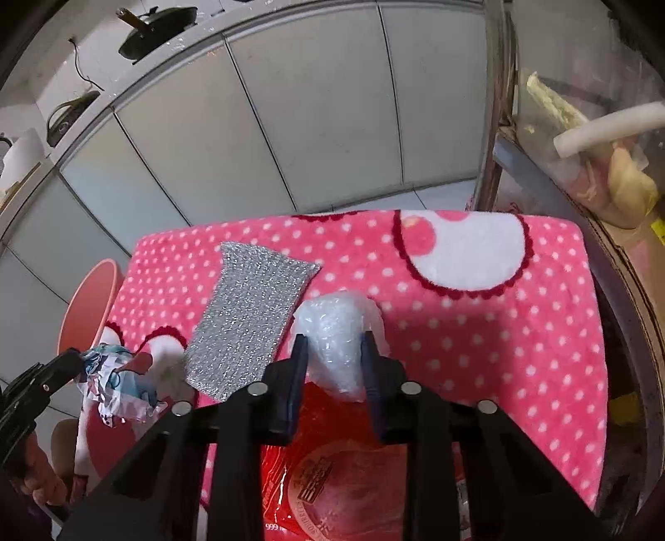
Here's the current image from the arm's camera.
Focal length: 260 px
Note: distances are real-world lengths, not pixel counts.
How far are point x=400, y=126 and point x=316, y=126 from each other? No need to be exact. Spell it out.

twenty-six centimetres

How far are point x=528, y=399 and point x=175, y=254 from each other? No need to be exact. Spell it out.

thirty-five centimetres

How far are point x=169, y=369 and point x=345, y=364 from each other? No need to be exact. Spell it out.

seventeen centimetres

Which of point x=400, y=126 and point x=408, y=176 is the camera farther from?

point x=408, y=176

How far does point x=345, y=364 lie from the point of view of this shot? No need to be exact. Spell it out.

eleven centimetres

